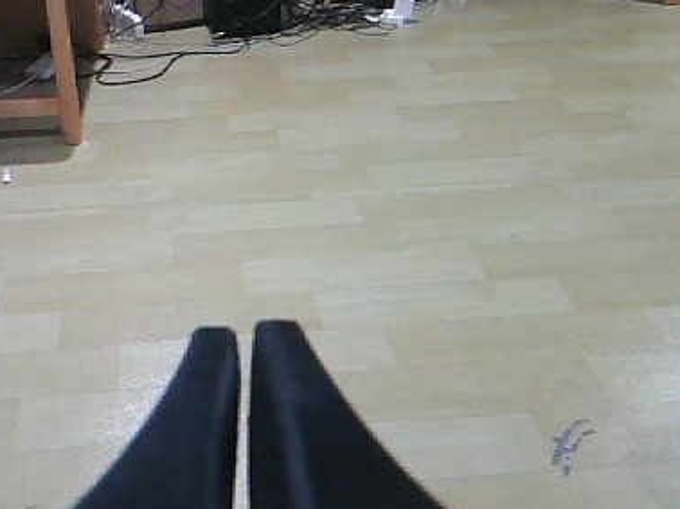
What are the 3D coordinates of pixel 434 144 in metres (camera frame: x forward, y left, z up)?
(2.326, -0.245, 0.284)

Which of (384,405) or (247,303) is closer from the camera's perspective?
(384,405)

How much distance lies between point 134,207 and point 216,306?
0.447 meters

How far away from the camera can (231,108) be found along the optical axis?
2514 mm

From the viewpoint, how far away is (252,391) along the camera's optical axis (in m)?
0.105

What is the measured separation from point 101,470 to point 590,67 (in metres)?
2.069

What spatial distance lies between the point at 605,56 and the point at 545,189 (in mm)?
986

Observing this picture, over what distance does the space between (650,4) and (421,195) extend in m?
1.818

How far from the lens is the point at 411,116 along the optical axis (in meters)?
2.490

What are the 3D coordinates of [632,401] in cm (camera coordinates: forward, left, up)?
(151.1, -45.8, -22.9)

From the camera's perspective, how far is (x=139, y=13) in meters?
3.053

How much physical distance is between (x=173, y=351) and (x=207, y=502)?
1.531m

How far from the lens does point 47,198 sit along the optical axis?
2034 mm

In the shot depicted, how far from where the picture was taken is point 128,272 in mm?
1780

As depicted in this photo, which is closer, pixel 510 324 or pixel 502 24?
pixel 510 324

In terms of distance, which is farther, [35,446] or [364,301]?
[364,301]

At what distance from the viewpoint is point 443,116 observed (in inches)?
98.16

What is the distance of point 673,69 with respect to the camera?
9.218 feet

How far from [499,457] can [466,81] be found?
1.563 metres

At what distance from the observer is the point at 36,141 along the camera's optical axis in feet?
7.585

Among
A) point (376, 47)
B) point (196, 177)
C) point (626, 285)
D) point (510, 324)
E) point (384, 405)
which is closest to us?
point (384, 405)

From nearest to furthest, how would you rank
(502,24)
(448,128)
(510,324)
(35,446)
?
(35,446)
(510,324)
(448,128)
(502,24)

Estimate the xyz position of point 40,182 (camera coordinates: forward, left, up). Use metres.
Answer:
(2.106, 0.727, 0.172)
